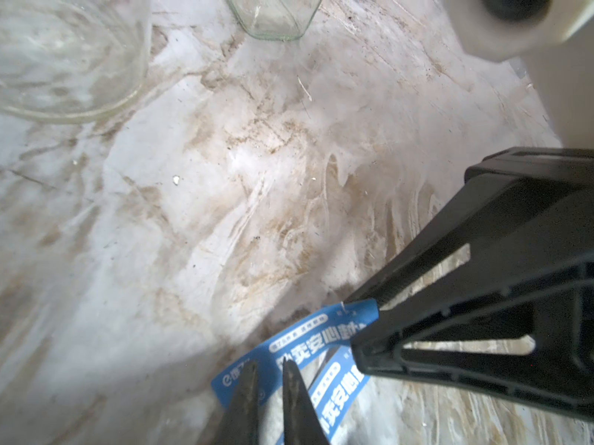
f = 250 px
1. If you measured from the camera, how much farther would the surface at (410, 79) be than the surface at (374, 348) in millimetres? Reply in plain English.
Relative to the surface at (374, 348), the surface at (410, 79) is further back by 172 mm.
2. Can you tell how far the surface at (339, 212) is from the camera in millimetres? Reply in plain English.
From where the picture was taken, the surface at (339, 212) is about 149 mm away.
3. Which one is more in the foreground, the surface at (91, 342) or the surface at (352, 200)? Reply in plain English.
The nearer to the camera, of the surface at (91, 342) and the surface at (352, 200), is the surface at (91, 342).
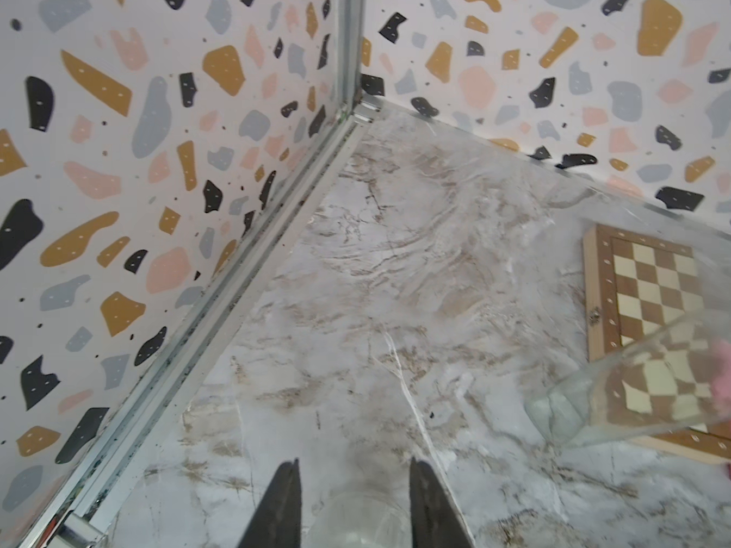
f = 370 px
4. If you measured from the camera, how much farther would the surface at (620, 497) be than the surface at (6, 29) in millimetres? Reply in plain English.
Relative to the surface at (6, 29), the surface at (620, 497) is further back by 157 mm.
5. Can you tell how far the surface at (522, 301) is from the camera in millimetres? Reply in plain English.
From where the picture was taken, the surface at (522, 301) is about 449 mm away.
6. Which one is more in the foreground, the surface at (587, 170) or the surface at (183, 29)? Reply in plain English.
The nearer to the camera, of the surface at (587, 170) and the surface at (183, 29), is the surface at (183, 29).
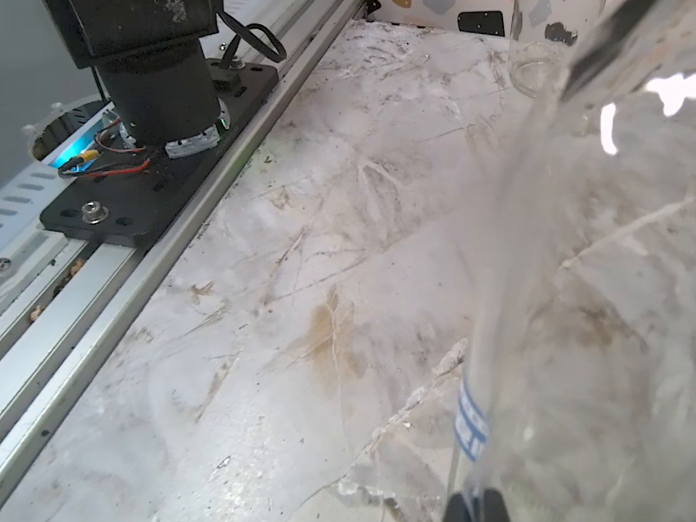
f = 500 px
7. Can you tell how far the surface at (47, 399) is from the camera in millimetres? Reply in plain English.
From where the picture was taken, the surface at (47, 399) is about 283 mm away.
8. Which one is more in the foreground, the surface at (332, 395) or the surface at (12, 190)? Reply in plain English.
The nearer to the camera, of the surface at (332, 395) and the surface at (12, 190), is the surface at (332, 395).
